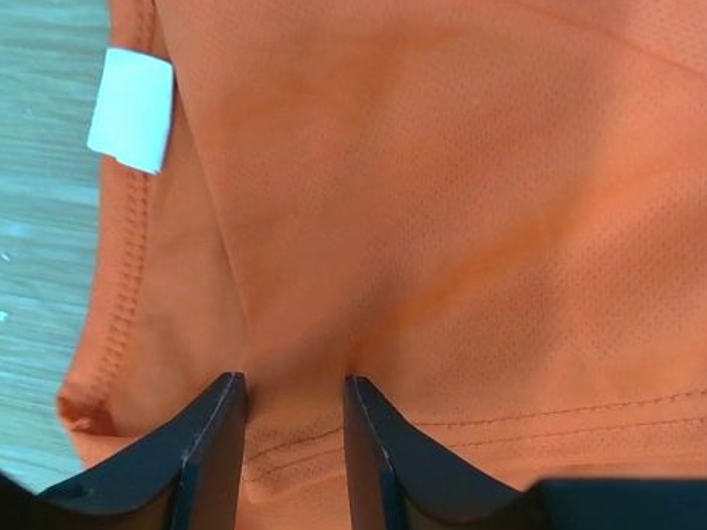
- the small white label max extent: 2.6 centimeters
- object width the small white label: 1.8 centimeters
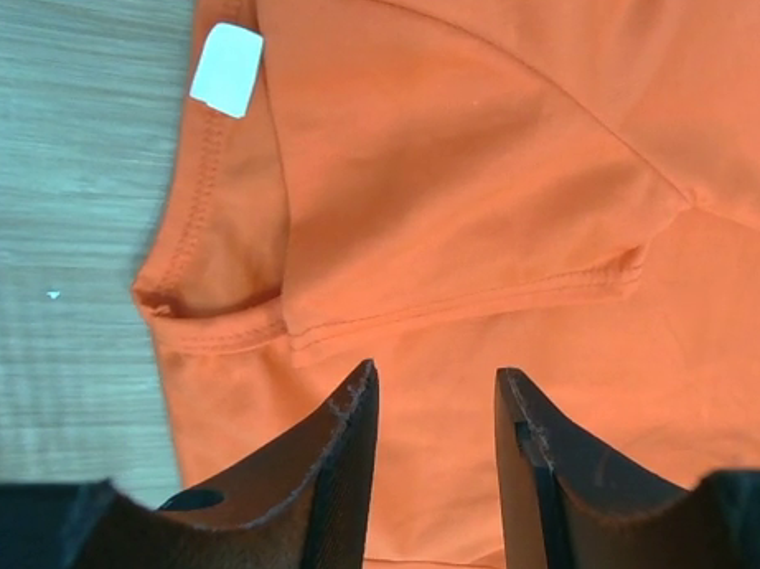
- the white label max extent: 2.7 centimeters
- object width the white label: 1.8 centimeters
